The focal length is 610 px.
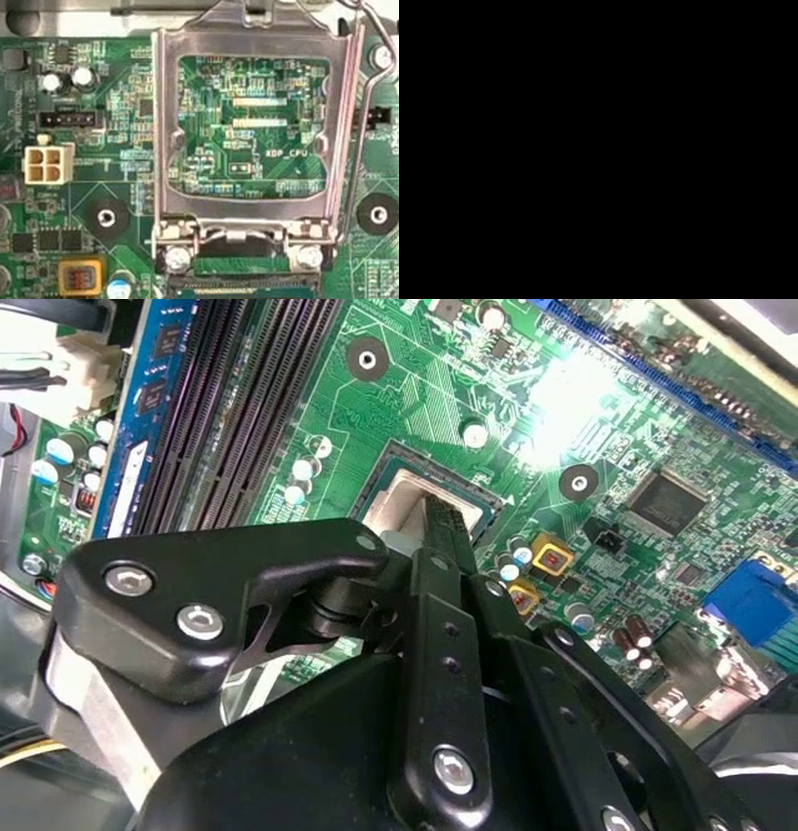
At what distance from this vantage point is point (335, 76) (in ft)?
0.469

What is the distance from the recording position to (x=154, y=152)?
167 mm

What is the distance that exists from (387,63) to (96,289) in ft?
0.327

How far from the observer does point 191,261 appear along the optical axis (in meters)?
0.167

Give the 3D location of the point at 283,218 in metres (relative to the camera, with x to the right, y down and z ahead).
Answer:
(0.022, 0.018, 0.163)

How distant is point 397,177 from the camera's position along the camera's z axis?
170 millimetres

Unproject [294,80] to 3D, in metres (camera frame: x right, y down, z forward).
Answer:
(0.026, -0.019, 0.168)

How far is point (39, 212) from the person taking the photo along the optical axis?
0.168m

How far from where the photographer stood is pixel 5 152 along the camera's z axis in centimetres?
16.7

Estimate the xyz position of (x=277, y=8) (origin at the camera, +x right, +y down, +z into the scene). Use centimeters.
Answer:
(1.7, -3.2, 13.5)

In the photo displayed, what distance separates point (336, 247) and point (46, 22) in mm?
103

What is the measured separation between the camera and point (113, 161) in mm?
168

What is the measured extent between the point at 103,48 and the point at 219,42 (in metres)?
0.041

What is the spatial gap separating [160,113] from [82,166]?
0.028m

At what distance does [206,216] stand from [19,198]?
0.051m

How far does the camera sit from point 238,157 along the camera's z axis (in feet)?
0.553

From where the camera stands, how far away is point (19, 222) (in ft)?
0.553
